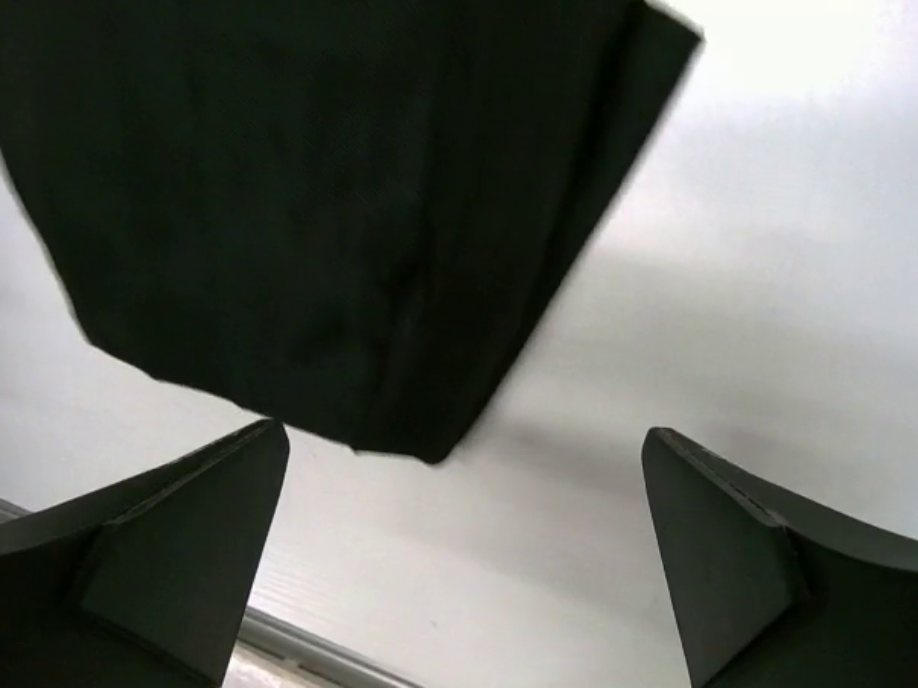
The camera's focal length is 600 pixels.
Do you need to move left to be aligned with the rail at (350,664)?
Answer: yes
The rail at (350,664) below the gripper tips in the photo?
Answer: yes
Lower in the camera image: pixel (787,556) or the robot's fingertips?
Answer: pixel (787,556)
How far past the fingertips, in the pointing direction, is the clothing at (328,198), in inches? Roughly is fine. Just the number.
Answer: 5
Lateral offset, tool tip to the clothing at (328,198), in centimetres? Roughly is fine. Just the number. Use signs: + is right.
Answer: -6
